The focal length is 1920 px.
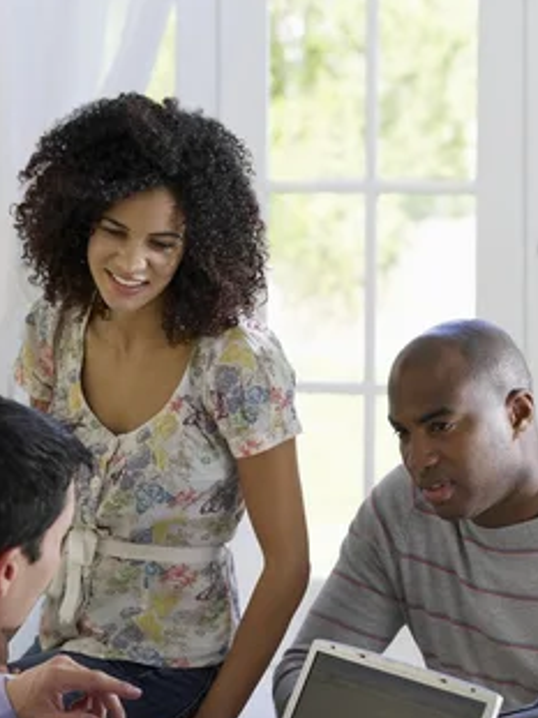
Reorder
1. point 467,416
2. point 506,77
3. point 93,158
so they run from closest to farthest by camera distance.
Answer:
1. point 467,416
2. point 93,158
3. point 506,77

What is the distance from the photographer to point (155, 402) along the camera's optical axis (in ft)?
8.54

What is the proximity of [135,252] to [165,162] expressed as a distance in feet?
0.45

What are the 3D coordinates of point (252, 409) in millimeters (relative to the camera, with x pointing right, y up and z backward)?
(-21, -67, -2550)

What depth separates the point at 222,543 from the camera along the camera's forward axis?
2633 mm

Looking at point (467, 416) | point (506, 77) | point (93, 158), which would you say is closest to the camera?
point (467, 416)

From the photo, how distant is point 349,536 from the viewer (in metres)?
2.42

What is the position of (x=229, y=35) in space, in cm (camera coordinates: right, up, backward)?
(-8, 66, -395)

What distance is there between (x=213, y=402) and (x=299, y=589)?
0.91 feet

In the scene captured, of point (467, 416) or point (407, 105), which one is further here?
point (407, 105)

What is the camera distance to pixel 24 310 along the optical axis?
3907 millimetres

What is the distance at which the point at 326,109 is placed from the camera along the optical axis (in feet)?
12.9

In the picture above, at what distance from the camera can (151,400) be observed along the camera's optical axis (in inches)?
103

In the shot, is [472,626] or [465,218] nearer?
[472,626]

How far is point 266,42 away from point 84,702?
2.16 meters

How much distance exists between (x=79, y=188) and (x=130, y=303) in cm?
19

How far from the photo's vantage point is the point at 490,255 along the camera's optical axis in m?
3.87

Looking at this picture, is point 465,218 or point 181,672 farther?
point 465,218

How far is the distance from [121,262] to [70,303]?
185mm

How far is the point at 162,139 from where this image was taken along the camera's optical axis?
8.69 feet

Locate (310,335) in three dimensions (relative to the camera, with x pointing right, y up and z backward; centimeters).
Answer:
(9, 5, -398)

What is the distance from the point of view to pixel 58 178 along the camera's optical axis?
8.89 ft

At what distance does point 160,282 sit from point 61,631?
19.7 inches
